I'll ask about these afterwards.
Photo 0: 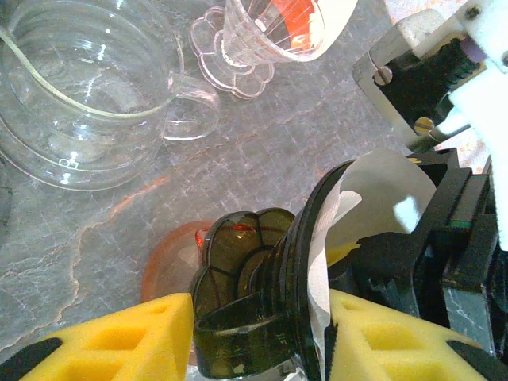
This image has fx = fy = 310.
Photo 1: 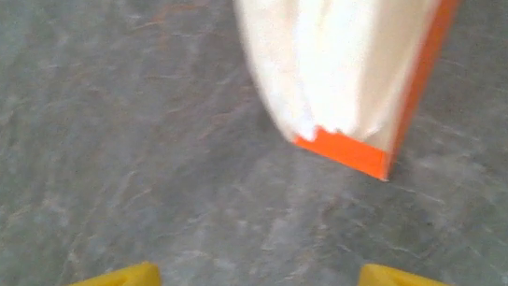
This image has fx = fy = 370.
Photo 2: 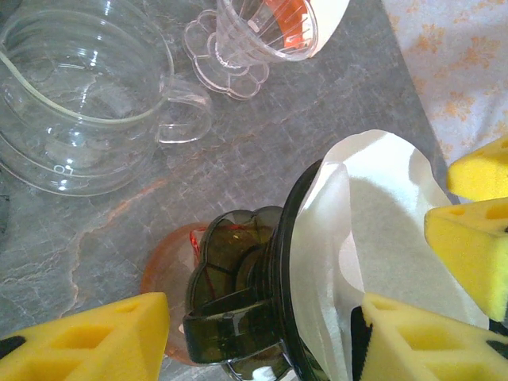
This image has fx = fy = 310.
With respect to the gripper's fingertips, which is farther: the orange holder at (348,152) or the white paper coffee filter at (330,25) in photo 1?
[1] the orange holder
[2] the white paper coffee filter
1
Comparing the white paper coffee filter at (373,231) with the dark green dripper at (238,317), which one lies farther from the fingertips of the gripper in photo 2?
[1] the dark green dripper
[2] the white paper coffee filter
2
